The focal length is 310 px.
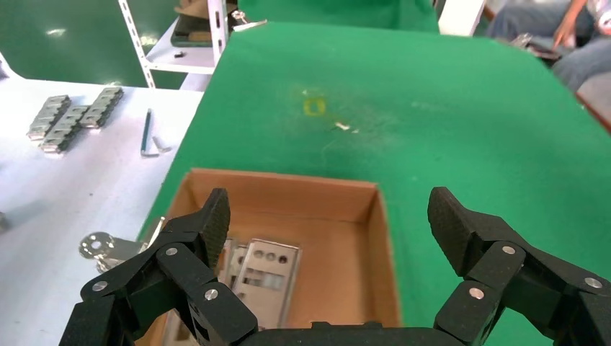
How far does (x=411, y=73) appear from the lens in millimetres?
570

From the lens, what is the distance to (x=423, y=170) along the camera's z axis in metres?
0.41

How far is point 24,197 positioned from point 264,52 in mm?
432

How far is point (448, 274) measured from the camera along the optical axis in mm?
317

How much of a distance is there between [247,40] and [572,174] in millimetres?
585

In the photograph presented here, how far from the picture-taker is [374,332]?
7.3 cm

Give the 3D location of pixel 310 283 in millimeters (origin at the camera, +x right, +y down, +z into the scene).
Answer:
(4, 105, 307)

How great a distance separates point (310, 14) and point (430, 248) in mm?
1032

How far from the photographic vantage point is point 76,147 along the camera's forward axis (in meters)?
0.45

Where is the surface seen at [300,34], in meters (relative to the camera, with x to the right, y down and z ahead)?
(-0.013, -0.297, 0.654)

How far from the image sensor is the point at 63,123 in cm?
45.7

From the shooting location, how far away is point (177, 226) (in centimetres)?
12.2

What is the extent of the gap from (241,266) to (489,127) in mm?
417

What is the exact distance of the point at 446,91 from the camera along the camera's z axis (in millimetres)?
540

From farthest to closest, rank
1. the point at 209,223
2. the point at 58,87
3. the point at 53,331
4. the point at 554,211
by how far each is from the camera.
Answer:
1. the point at 58,87
2. the point at 554,211
3. the point at 53,331
4. the point at 209,223

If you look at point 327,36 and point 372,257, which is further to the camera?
point 327,36

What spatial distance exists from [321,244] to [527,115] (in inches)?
16.57

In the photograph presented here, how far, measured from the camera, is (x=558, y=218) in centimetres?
37.0

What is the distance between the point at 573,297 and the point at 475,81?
56.9cm

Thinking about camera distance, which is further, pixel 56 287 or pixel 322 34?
pixel 322 34

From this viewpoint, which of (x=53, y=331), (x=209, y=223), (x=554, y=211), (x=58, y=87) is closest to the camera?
(x=209, y=223)

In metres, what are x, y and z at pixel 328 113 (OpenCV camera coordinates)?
(0.035, -0.097, 0.480)

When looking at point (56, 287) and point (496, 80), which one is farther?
point (496, 80)
